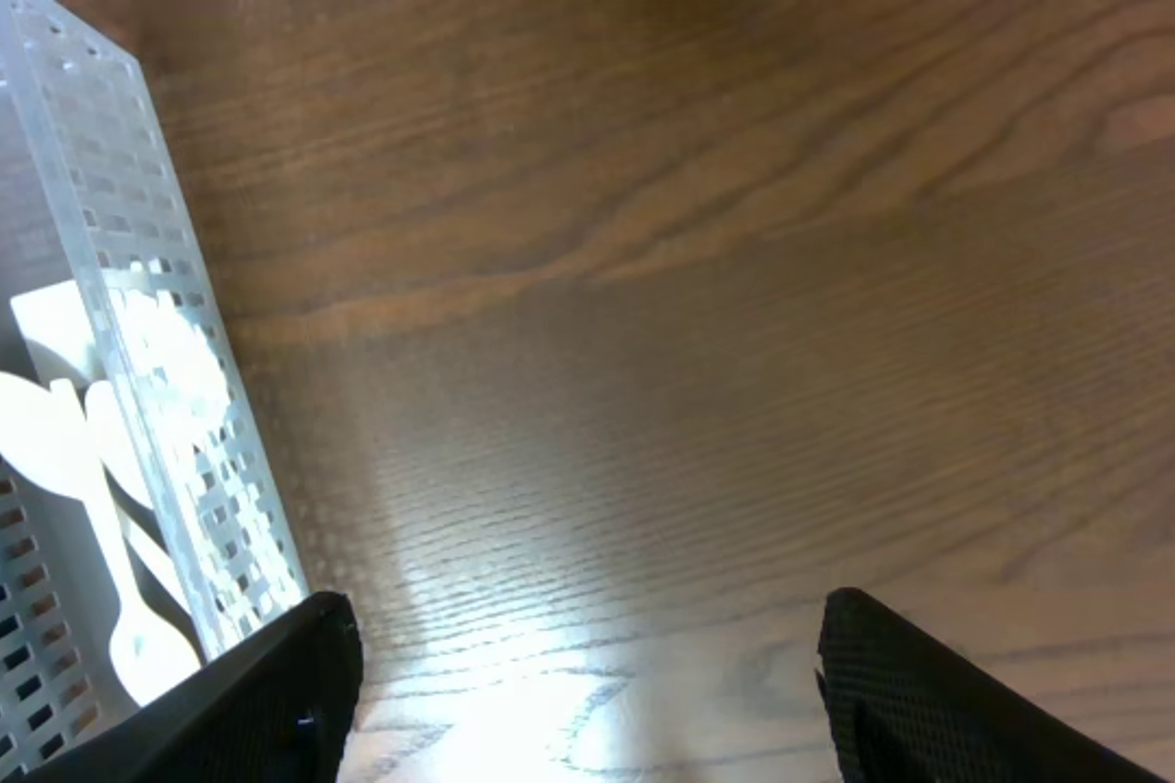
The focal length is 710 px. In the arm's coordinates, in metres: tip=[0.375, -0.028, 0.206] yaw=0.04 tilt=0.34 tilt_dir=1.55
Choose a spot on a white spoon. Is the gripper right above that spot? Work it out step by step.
White spoon: at (29, 420)
Where the gripper would land: (568, 421)
Offset right in the picture ≈ -0.225 m
Offset up in the picture ≈ 0.001 m
Picture right, in the arm's axes = (cos(yaw), sin(yaw)) = (cos(0.04), sin(0.04)) = (0.999, 0.040)
Picture up, in the arm's axes = (-sin(yaw), cos(yaw)) = (-0.040, 0.999)
Move = offset right × picture right + offset up × picture up = -0.225 × (0.999, 0.040) + 0.001 × (-0.040, 0.999) = (-0.225, -0.008) m
Goal = tip + move = (0.375, -0.028) + (-0.225, -0.008) = (0.150, -0.036) m
Distance to move = √((-0.225)² + (-0.008)²) = 0.225 m
Lined up (within 0.02 m)? 0.225 ≥ 0.02, so no
